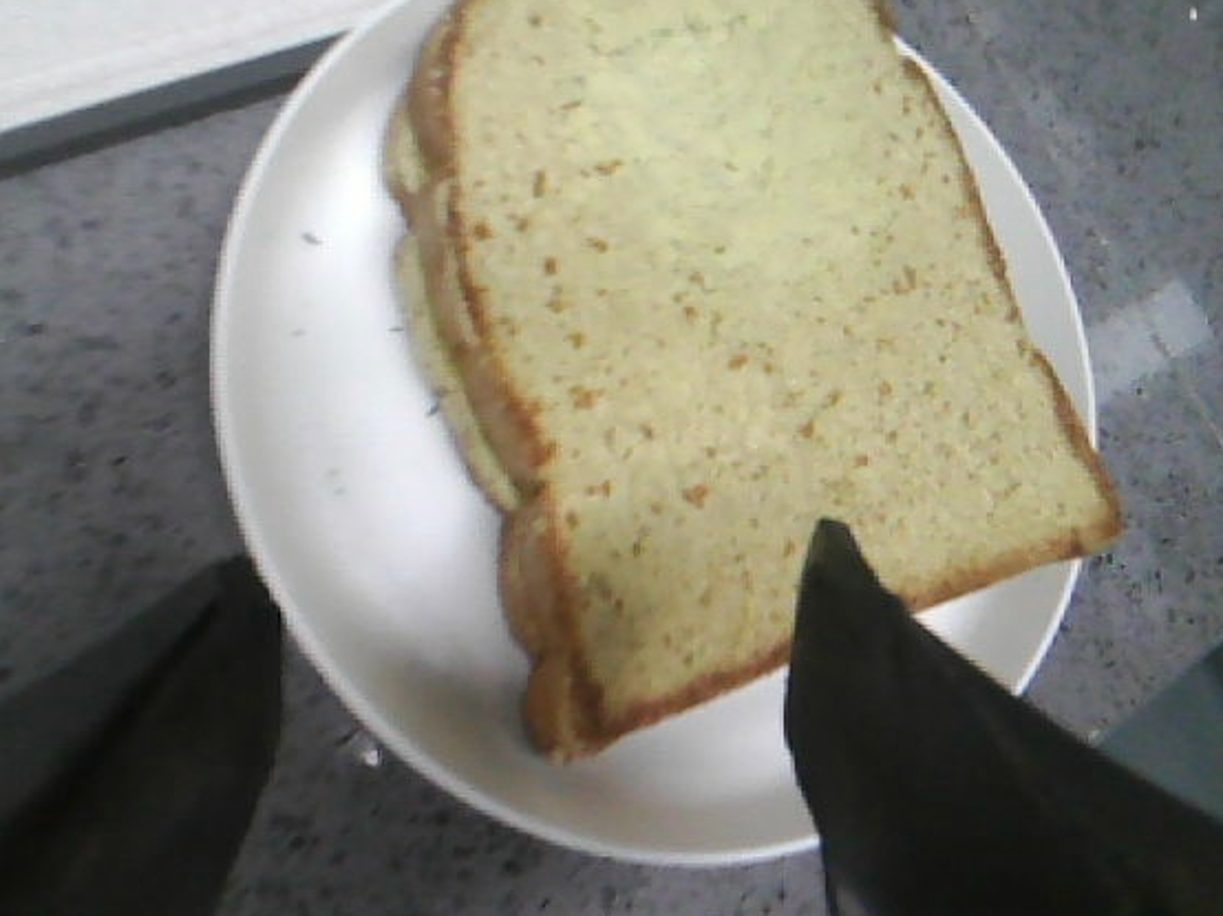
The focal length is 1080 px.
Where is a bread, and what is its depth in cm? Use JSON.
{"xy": [703, 270], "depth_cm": 19.2}
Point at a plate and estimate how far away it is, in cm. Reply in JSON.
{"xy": [369, 526], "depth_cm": 20.1}
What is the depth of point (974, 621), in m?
0.226
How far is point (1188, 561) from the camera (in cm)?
26.2
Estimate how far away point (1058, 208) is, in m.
0.277
